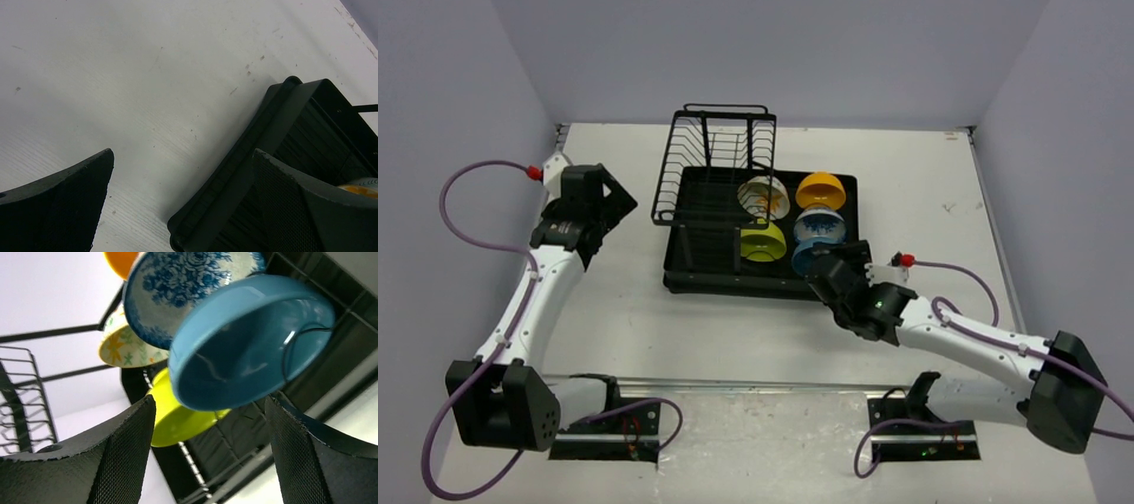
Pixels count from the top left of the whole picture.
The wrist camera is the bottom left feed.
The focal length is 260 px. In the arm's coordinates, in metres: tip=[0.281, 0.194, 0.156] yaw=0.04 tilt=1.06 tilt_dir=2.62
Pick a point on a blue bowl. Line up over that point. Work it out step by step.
Blue bowl: pixel (250, 339)
Where the gripper would land: (330, 357)
Offset right in the picture ≈ -0.045 m
Offset up in the picture ≈ 0.012 m
Picture right, in the arm's axes = (cos(yaw), sin(yaw)) = (cos(0.04), sin(0.04)) = (0.999, 0.040)
Picture up, in the arm's axes = (-sin(yaw), cos(yaw)) = (-0.040, 0.999)
Move = offset right * picture right + offset up * picture up = -0.045 * (0.999, 0.040) + 0.012 * (-0.040, 0.999) = (-0.045, 0.010) m
New position = tip + move = (0.281, 0.194) + (-0.045, 0.010) = (0.236, 0.204) m
Length of the move = sqrt((-0.045)^2 + 0.010^2) = 0.046 m
Lined up already (within 0.02 m)? 0.046 >= 0.02, so no
